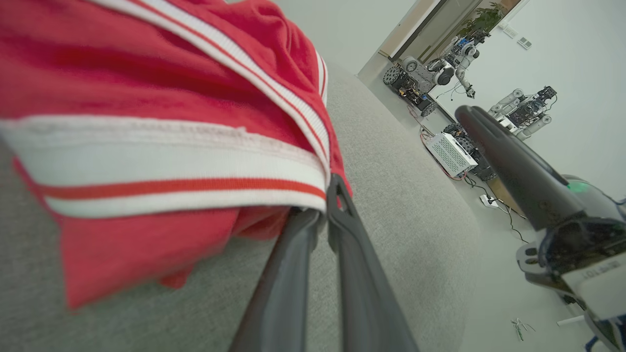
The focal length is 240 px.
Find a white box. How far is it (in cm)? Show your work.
Position in the image: (455, 159)
Edges: (434, 136), (465, 171)
Size in pixels = √((465 − 434)² + (171 − 136)²) = 47 px
Physical size ≈ 34.1 cm
Depth = focal length × physical size / size in pixels = 240 × 34.1 / 47 = 174.1 cm
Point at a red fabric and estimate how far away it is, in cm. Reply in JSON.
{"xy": [183, 87], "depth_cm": 7.4}
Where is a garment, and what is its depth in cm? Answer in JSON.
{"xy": [166, 127], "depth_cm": 6.5}
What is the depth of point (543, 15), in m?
2.778
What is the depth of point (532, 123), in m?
2.217
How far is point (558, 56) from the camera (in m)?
2.694
